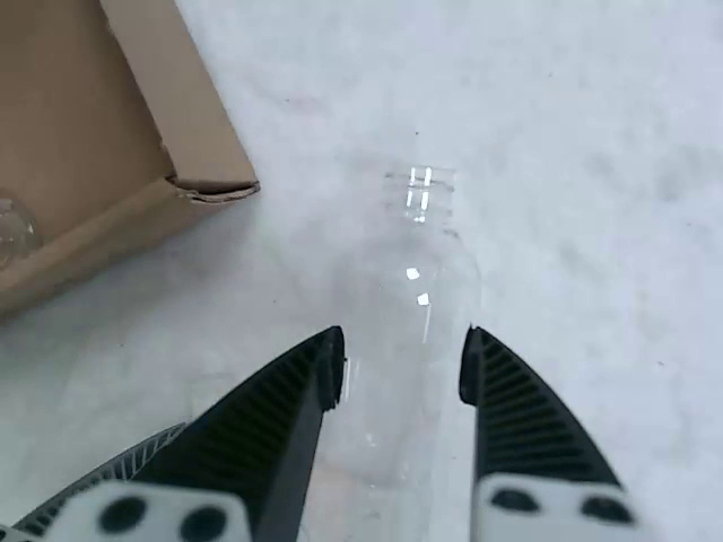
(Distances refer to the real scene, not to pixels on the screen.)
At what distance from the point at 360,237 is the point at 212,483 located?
99 mm

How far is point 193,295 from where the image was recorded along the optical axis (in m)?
0.18

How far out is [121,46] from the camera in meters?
0.12

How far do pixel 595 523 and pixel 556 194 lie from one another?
0.10 metres

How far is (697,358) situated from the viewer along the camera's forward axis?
157 millimetres

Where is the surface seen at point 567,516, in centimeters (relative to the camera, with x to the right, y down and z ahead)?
(2.9, 3.6, 7.5)

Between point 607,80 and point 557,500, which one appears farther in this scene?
point 607,80

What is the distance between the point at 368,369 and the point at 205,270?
0.07m

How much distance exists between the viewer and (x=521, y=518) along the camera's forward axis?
7.5 centimetres

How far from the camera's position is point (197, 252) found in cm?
17.6

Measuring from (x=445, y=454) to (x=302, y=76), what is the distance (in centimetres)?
13.3

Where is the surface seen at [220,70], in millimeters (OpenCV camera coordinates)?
(-49, -65, 165)

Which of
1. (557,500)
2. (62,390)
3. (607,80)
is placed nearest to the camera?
(557,500)

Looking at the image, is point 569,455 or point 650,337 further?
point 650,337

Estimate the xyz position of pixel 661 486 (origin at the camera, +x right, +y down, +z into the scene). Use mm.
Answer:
(94, 70, 165)

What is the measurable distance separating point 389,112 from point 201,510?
0.12 m

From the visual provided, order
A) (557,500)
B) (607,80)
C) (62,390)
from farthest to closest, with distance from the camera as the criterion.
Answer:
(62,390) → (607,80) → (557,500)

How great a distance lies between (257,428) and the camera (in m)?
0.09

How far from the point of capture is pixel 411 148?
159 mm

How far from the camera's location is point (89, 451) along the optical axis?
19.7 centimetres

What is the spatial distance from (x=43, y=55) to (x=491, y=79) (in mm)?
150

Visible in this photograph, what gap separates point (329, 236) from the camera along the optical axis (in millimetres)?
168
